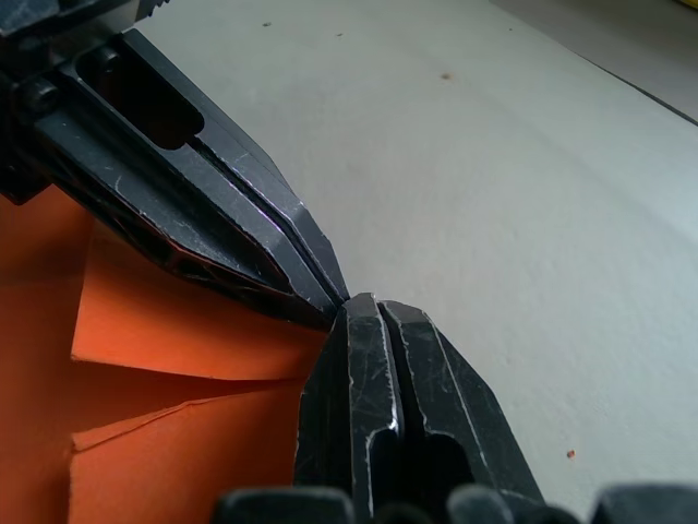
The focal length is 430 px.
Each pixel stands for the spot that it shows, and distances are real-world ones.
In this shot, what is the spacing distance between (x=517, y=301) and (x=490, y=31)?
12.7cm

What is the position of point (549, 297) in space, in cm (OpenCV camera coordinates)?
(5.2, 1.0, 11.1)

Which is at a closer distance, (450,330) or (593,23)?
(450,330)

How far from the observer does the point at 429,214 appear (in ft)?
0.41

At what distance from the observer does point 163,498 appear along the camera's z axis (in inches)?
3.21

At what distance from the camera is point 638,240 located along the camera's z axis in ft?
0.40

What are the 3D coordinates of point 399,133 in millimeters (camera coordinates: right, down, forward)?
(17, -41, 142)

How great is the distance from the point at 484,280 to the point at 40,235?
121 mm

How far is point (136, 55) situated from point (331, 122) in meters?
0.07

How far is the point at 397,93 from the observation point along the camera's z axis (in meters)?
0.15

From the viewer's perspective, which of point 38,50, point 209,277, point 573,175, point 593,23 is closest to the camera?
point 38,50

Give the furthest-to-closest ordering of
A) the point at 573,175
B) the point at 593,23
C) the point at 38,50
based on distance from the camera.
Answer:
the point at 593,23 → the point at 573,175 → the point at 38,50

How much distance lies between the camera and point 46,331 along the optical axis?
99 millimetres

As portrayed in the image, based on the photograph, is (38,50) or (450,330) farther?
(450,330)

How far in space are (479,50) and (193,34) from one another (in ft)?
0.37

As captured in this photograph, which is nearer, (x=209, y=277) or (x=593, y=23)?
(x=209, y=277)

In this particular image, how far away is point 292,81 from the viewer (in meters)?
0.15

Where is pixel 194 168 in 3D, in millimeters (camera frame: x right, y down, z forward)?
(-31, -18, 86)

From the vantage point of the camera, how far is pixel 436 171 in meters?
0.13

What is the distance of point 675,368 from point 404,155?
0.301ft

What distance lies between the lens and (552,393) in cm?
9.8

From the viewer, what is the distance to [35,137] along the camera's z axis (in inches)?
3.22
